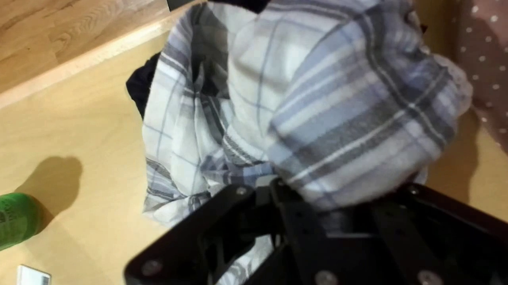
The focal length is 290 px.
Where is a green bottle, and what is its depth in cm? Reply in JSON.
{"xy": [20, 213], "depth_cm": 36.6}
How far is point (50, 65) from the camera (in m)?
0.902
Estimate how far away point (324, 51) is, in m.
0.116
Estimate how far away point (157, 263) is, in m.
0.084
